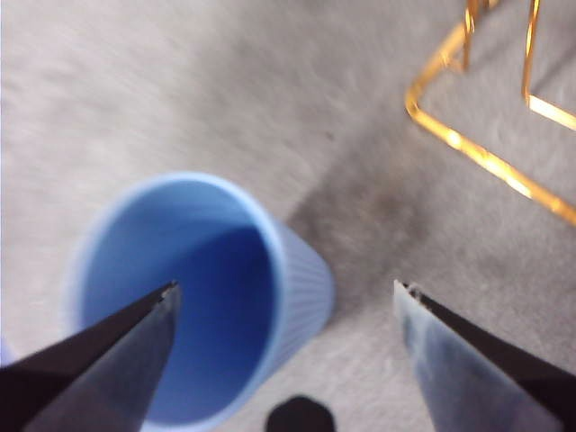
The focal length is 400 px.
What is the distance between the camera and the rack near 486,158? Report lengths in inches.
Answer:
Roughly 8.2 in from the viewpoint.
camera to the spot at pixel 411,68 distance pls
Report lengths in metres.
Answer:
The camera is 0.230 m from the spot at pixel 411,68.
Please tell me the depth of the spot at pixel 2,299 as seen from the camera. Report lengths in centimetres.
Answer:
The depth is 30.5 cm.
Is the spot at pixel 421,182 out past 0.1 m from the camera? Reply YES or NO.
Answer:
YES
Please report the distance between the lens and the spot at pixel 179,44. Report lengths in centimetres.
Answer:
That's 29.3 cm.
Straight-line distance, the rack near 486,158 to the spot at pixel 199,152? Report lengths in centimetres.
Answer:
Around 17.3 cm, point to point.
